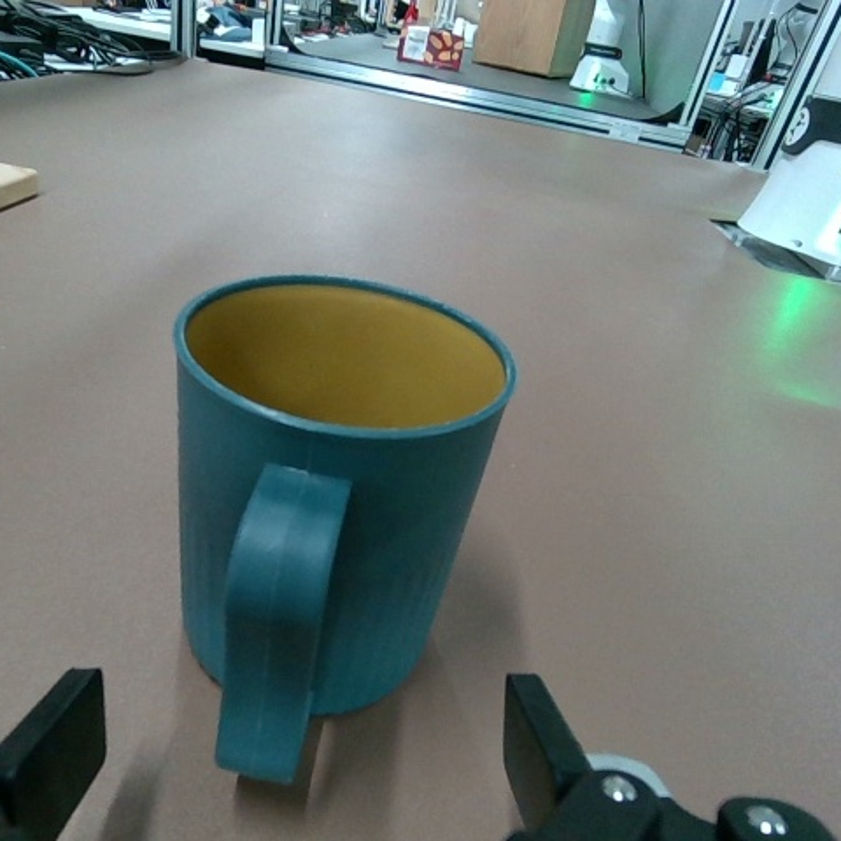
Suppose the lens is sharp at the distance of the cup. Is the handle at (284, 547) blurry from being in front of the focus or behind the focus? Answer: in front of the focus
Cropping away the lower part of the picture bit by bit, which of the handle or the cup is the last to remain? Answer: the cup
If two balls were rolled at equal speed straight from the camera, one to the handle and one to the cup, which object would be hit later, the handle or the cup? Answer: the cup
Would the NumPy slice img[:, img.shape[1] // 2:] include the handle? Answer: no
